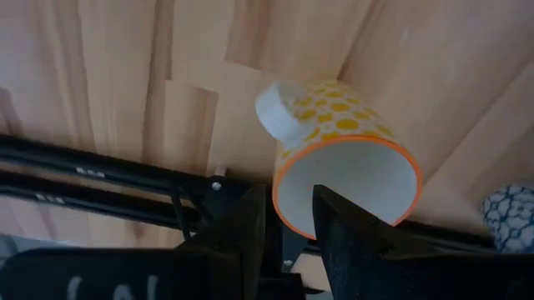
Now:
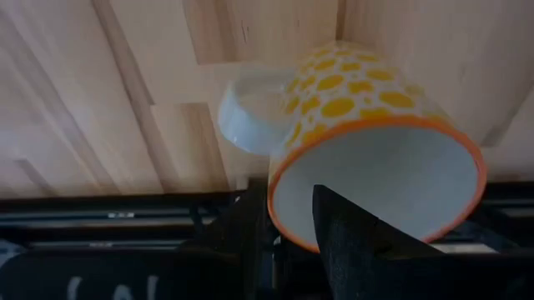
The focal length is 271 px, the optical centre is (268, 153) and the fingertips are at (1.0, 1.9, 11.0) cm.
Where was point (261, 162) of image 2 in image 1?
[243, 156]
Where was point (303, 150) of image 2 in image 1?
[318, 146]
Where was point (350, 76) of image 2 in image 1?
[353, 107]
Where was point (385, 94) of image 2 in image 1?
[375, 126]
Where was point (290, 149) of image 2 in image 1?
[308, 143]
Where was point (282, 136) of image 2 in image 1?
[299, 133]
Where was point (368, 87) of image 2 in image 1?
[366, 117]
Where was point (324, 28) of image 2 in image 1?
[331, 66]
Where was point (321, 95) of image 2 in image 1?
[334, 113]
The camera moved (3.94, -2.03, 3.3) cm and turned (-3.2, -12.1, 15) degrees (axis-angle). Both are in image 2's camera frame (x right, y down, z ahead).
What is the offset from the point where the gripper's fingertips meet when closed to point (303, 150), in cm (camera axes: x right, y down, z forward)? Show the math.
Same point in image 1: (318, 146)
Lens distortion: small
Corrected for the turn = (318, 146) rotated by (3.2, 12.1, -15) degrees = (374, 109)
Parallax in x = 374 - 303 = 71 px
Pixels from centre = 374 - 268 = 106 px
Depth = (focal length × move right - pixels from centre × move ahead) / parallax = (271 × 3.94 - 106 × 3.3) / 71 = (1067.74 - 349.8) / 71 = 717.94 / 71 = 10.1 cm
Right of the camera = (x - centre x) × depth / focal length = (303 - 268) × 10.1 / 271 = 1.3 cm
Down from the camera = (y - centre y) × depth / focal length = (150 - 153) × 10.1 / 271 = -0.1 cm
Offset = (right, down, depth) - fingertips = (1.3, -0.1, 10.1) - (1.0, 1.9, 11.0) = (0.3, -2.0, -0.9) cm
If I closed now, would that point be between the fingertips? no
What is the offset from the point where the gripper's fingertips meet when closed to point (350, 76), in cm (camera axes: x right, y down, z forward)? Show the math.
Same point in image 1: (353, 107)
Lens distortion: small
Corrected for the turn = (353, 107) rotated by (3.2, 12.1, -15) degrees = (403, 56)
Parallax in x = 403 - 350 = 53 px
Pixels from centre = 403 - 268 = 135 px
Depth = (focal length × move right - pixels from centre × move ahead) / parallax = (271 × 3.94 - 135 × 3.3) / 53 = (1067.74 - 445.5) / 53 = 622.24 / 53 = 11.7 cm
Right of the camera = (x - centre x) × depth / focal length = (350 - 268) × 11.7 / 271 = 3.5 cm
Down from the camera = (y - centre y) × depth / focal length = (76 - 153) × 11.7 / 271 = -3.3 cm
Offset = (right, down, depth) - fingertips = (3.5, -3.3, 11.7) - (1.0, 1.9, 11.0) = (2.5, -5.2, 0.7) cm
If I closed now, would that point be between the fingertips? no
